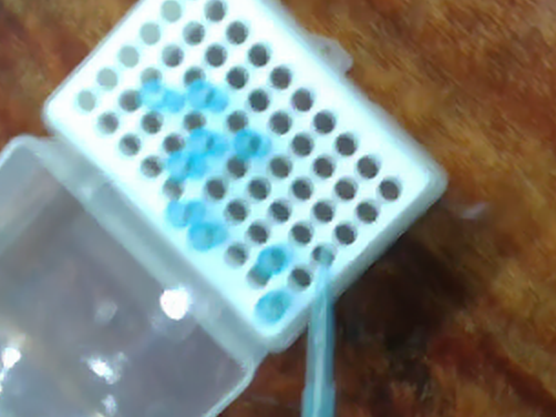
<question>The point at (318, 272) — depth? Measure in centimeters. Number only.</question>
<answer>27.8</answer>
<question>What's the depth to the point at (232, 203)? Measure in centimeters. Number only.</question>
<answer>28.6</answer>
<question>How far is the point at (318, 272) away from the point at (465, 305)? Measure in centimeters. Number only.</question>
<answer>8.2</answer>
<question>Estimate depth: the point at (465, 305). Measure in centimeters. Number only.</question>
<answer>32.8</answer>
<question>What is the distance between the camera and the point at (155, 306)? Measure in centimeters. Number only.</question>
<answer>34.7</answer>
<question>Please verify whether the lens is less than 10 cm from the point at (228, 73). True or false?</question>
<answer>False.</answer>
